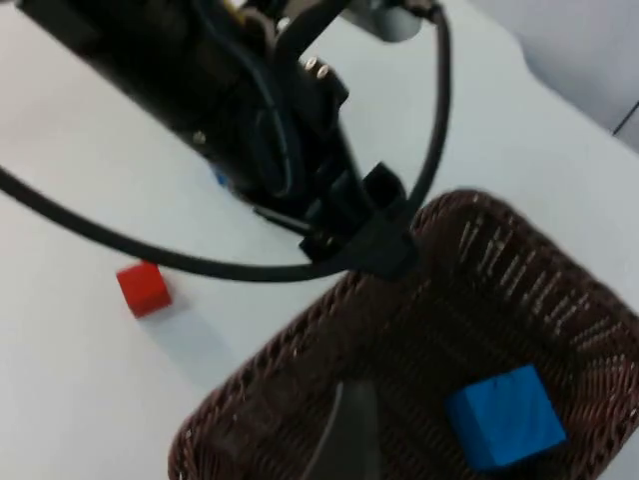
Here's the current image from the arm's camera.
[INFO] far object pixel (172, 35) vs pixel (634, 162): pixel (634, 162)
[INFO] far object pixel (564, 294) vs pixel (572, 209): pixel (572, 209)
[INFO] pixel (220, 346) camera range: 0.452 m
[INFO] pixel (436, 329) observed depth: 0.457 m
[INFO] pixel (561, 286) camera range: 0.427 m
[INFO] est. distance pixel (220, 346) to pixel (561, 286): 0.248 m
